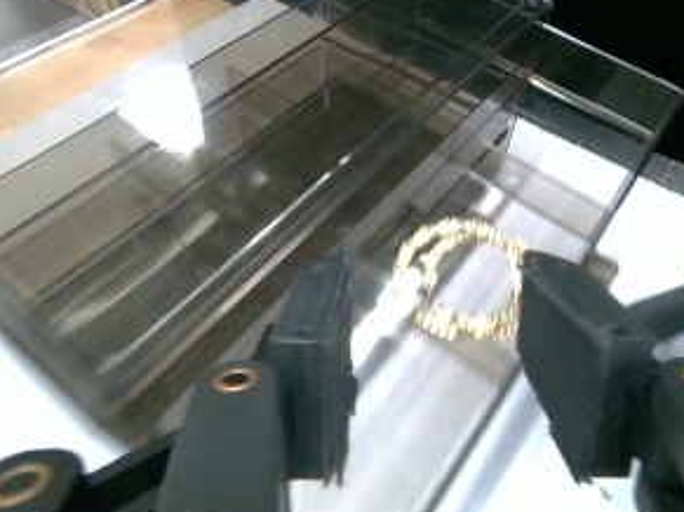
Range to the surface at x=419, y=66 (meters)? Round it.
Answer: I'd estimate 0.27 meters.
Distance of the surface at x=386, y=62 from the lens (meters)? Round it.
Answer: 0.26 meters, roughly.
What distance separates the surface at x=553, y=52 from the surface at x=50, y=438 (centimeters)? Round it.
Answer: ~27 centimeters
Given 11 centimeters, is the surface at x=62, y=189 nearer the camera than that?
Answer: no
